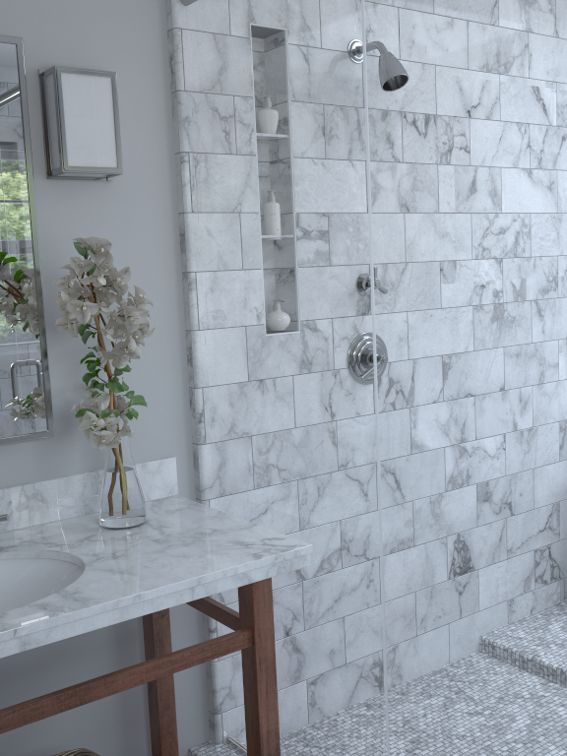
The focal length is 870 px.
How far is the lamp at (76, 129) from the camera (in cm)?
218.9
